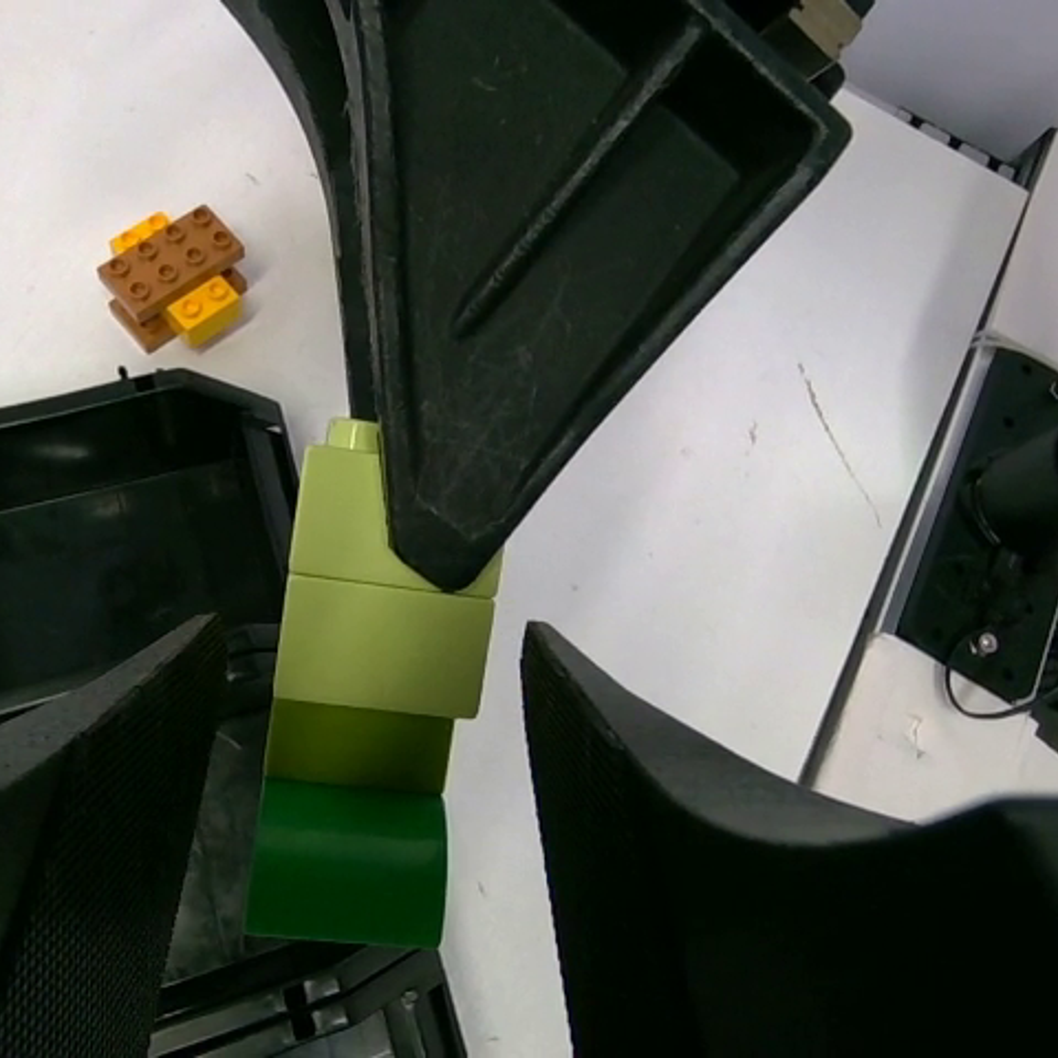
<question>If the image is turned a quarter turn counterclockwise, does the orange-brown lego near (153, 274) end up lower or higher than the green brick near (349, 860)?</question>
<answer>lower</answer>
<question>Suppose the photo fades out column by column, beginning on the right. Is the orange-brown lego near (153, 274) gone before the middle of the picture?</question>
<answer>no</answer>
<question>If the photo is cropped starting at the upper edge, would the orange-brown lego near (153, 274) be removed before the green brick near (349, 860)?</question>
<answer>yes</answer>
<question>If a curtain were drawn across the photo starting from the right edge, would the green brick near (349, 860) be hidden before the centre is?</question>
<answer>no</answer>
